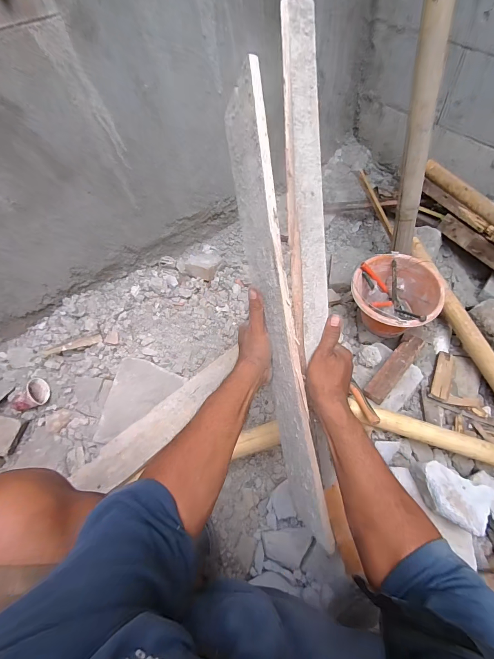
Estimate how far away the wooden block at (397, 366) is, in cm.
92.6
